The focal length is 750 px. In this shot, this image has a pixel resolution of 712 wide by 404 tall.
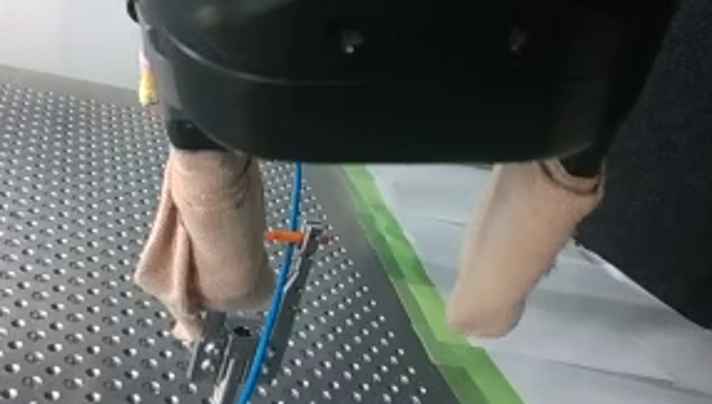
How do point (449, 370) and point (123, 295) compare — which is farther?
point (449, 370)

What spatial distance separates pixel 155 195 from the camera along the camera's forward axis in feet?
2.027

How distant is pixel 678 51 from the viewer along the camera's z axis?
0.806 metres

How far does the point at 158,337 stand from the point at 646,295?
1.785 feet

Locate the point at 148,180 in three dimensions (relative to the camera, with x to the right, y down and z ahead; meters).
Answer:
(-0.177, -0.018, 0.639)

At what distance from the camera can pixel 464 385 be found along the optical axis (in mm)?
496

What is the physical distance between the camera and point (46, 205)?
54.8cm

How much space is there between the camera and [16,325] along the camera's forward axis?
16.41 inches

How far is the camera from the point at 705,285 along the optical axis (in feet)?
2.535

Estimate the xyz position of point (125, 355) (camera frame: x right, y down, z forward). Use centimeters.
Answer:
(-13.1, 8.7, 42.2)

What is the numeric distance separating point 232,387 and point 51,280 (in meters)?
0.249

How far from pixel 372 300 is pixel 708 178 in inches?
16.56

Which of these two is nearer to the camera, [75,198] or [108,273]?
[108,273]

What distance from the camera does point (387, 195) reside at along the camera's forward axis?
0.779m

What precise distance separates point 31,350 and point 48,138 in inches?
12.10

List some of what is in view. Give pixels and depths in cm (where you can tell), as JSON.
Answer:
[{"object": "thin blue cable", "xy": [277, 312]}, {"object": "slim metal clip post", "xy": [217, 372], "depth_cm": 25.6}]

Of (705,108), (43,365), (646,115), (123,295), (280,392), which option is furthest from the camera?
(646,115)

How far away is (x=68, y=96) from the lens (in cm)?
76.6
